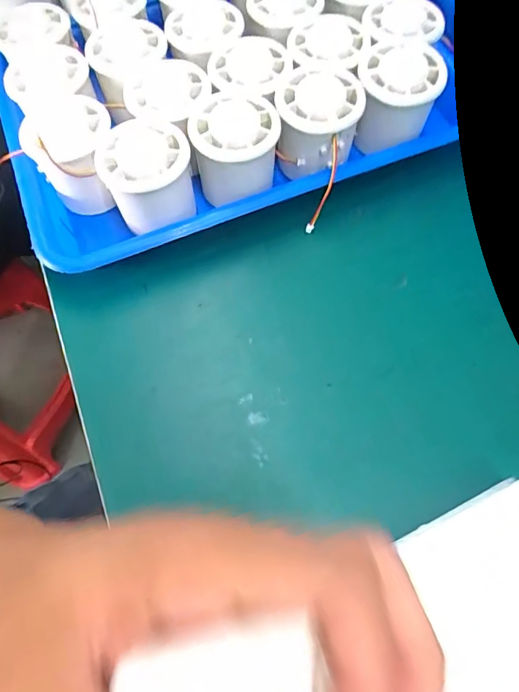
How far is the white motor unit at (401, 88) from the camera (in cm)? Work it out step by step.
Opposite edges: (393, 37), (393, 146)
Actual span ≈ 7.6 cm
Span in the image = 146 - 37 = 109 px
Focal length ≈ 480 px
Depth = focal length × actual span / span in the image = 480 × 7.6 / 109 = 33.5 cm
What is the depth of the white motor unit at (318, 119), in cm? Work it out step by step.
Opposite edges: (315, 65), (315, 173)
Actual span ≈ 7.3 cm
Span in the image = 173 - 65 = 108 px
Depth = focal length × actual span / span in the image = 480 × 7.3 / 108 = 32.4 cm
